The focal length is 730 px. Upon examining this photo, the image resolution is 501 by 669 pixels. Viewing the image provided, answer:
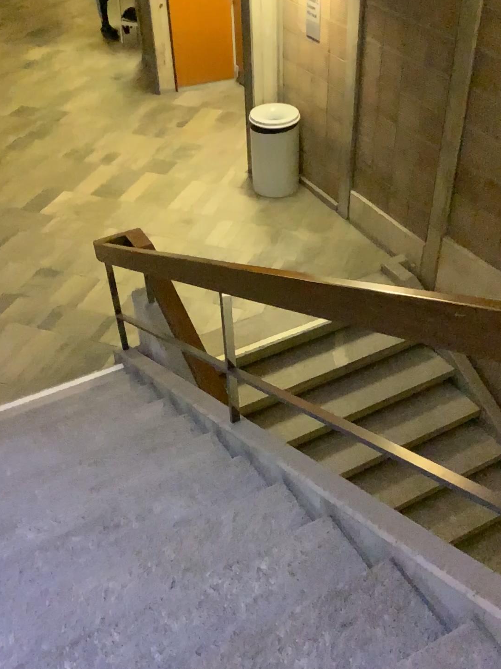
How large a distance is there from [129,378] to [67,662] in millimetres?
2664

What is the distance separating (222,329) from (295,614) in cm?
118

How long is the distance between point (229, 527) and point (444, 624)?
2.98 ft

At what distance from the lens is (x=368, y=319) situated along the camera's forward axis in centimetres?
181

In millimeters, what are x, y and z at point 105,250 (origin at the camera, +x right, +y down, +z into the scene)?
(-750, -435, 3825)

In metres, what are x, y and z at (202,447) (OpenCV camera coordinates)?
(-0.22, 0.51, 3.31)

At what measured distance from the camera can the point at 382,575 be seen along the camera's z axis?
2.09 m

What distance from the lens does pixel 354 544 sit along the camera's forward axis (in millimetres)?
2233

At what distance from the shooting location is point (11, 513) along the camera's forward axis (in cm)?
315

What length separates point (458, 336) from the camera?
152 cm

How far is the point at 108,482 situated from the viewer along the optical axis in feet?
10.6

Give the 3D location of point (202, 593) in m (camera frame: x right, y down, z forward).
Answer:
(-0.15, 0.80, 2.26)

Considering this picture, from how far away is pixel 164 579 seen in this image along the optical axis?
7.85ft

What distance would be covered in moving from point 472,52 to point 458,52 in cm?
14

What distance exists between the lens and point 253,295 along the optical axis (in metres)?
2.40

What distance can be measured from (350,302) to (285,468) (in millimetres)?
1008

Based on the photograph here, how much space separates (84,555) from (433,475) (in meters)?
1.42

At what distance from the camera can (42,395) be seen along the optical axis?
4745 millimetres
